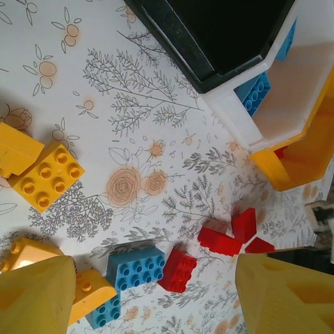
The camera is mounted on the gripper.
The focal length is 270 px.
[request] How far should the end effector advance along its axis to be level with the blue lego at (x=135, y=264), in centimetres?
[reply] 13.9 centimetres
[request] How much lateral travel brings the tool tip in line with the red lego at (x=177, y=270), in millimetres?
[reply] 31 millimetres to the right
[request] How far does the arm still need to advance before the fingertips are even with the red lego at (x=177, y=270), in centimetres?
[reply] 17.2 centimetres
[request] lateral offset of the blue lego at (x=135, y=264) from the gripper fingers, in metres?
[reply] 0.017 metres to the left
